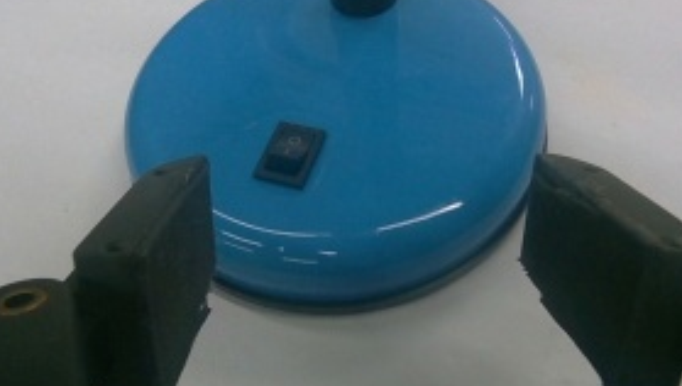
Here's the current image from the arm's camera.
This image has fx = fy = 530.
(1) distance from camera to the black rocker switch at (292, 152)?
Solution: Roughly 0.154 metres
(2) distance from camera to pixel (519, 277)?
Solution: Roughly 0.157 metres
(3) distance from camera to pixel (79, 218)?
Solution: Roughly 0.177 metres
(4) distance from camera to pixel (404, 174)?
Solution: Roughly 0.150 metres
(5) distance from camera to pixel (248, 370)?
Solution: Roughly 0.147 metres
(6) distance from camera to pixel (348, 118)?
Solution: Roughly 0.161 metres
